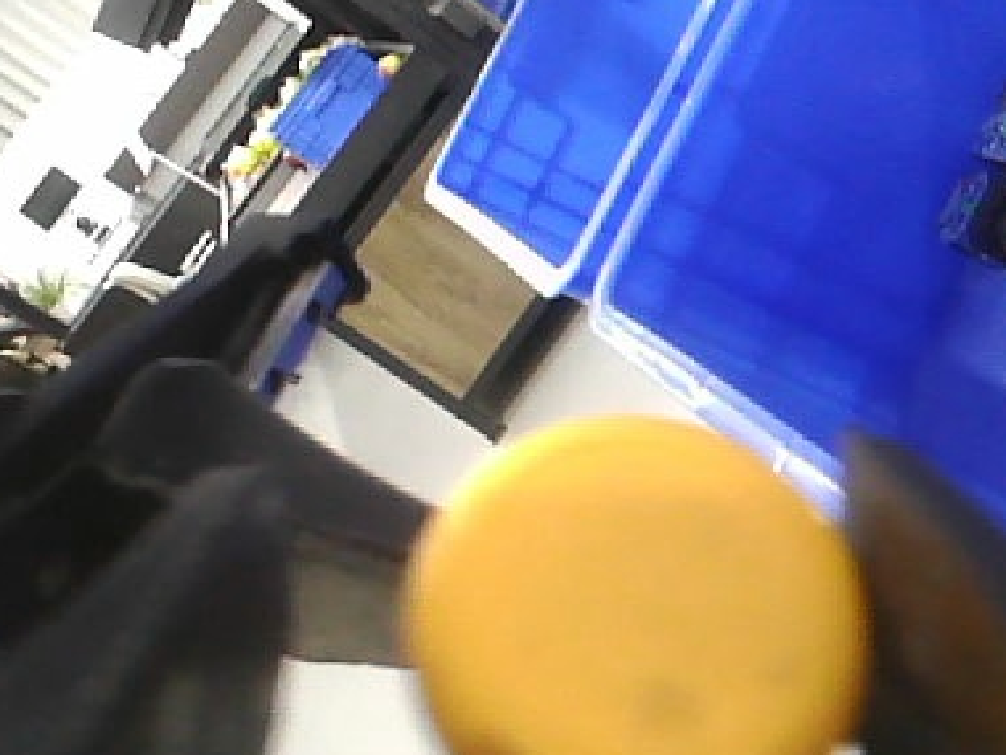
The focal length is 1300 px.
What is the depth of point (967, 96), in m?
0.606
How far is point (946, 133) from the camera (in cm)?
60.5
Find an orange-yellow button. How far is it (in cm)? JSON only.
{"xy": [634, 618], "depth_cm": 10.5}
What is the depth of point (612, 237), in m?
0.623
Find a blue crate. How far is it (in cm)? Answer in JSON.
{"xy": [581, 88], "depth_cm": 99.9}
